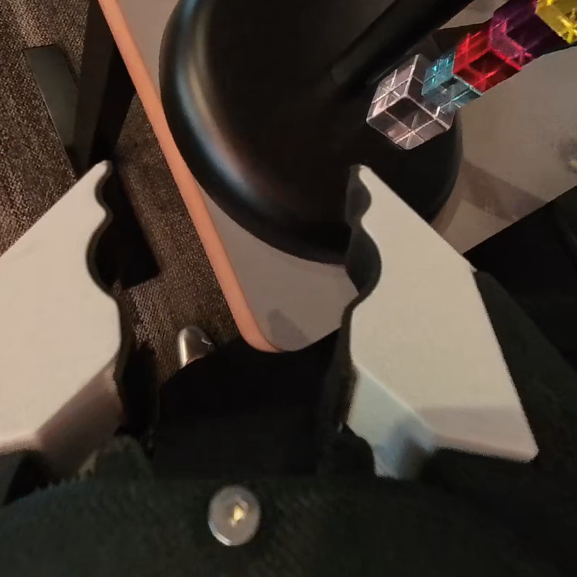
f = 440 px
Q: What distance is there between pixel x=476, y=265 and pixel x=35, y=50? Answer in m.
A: 0.953 m
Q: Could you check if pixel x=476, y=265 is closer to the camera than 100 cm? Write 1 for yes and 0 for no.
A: 1
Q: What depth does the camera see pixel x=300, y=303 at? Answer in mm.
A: 292 mm
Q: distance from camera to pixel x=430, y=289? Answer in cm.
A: 9.2 cm
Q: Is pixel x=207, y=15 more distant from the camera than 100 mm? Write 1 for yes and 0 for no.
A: 1
